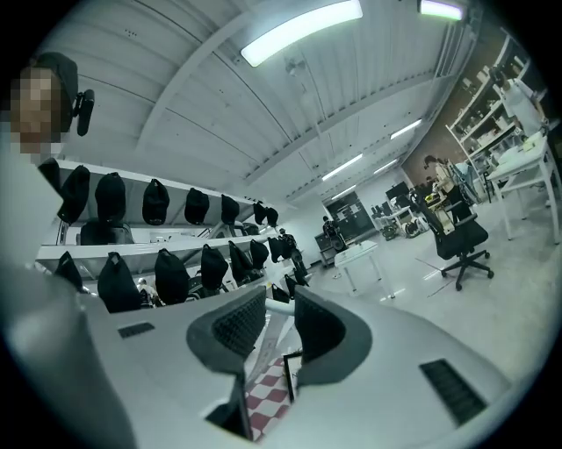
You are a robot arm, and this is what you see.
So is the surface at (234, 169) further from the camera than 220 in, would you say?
No.
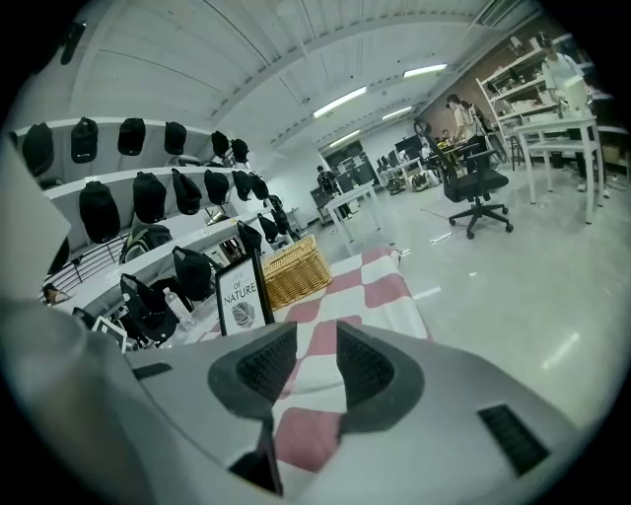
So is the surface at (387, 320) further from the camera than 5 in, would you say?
Yes.
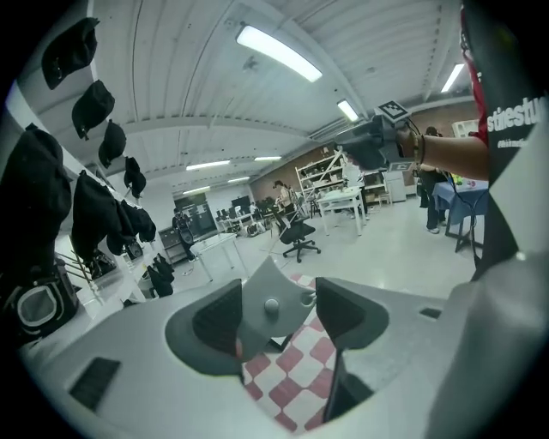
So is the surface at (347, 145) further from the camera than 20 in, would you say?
No.
